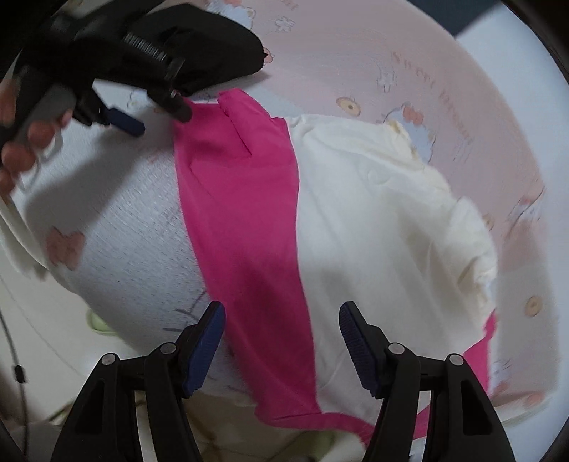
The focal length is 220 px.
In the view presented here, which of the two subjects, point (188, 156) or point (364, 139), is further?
point (364, 139)

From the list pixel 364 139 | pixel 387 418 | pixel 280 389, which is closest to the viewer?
pixel 387 418

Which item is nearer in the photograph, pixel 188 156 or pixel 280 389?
pixel 280 389

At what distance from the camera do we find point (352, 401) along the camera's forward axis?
0.472 feet

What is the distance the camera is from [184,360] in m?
0.063

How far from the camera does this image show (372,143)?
0.376 metres

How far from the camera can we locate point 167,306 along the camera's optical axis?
0.137 m

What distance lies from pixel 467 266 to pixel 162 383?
0.484 metres

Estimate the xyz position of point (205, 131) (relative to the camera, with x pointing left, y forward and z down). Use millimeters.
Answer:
(87, 218, -112)

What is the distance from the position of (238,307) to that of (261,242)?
5.5 cm

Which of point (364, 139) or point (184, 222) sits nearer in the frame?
point (184, 222)

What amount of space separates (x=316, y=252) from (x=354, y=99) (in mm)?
466

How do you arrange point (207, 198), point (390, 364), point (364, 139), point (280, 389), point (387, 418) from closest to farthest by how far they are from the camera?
point (387, 418) < point (390, 364) < point (280, 389) < point (207, 198) < point (364, 139)

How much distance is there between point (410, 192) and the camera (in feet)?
1.186

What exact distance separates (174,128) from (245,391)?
0.255 meters

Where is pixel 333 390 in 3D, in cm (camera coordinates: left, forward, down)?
(-4.0, 14.2, 12.7)

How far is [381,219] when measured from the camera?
277 millimetres

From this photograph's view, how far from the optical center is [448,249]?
339 mm

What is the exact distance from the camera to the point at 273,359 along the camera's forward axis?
0.455ft

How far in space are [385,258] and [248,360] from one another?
19.4 cm

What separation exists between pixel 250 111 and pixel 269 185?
10.8 centimetres

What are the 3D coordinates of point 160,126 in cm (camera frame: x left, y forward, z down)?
(13.8, 20.1, -12.1)

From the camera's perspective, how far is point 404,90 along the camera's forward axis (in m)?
0.428
